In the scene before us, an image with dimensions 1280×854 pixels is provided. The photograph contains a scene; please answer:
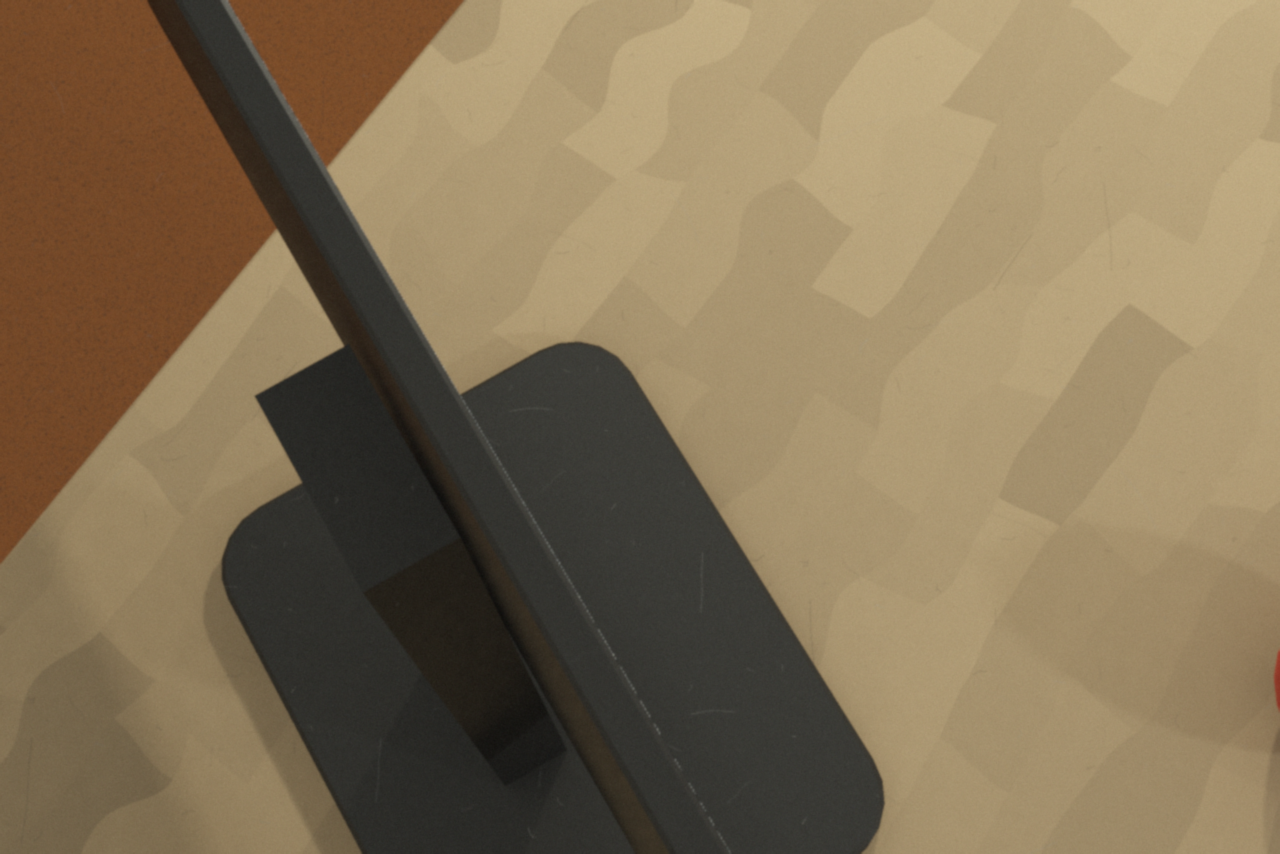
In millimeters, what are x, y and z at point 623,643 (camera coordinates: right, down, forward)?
(-6, 77, 726)

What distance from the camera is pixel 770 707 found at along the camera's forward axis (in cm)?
71.5

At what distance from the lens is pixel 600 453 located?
0.750 metres

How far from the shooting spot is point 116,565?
75.6cm

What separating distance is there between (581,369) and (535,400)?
2.1 cm

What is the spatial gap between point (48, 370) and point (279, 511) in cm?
103.5

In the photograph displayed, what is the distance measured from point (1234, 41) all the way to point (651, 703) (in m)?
0.349

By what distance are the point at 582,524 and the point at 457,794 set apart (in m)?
0.107

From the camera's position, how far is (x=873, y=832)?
0.700 m

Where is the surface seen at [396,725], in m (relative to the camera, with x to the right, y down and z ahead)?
(-0.086, 0.106, 0.720)

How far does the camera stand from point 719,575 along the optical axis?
73.2cm

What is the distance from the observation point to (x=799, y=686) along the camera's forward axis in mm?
717

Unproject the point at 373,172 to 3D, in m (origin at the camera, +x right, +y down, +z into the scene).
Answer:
(-0.105, -0.101, 0.804)

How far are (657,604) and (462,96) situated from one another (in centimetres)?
22.6

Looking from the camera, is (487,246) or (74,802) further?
(487,246)

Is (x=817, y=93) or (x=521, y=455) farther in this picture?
(x=817, y=93)

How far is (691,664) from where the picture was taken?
722 millimetres

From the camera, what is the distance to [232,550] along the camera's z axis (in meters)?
0.745

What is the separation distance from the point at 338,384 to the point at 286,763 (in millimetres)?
292

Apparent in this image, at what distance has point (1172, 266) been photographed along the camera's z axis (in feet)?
2.532
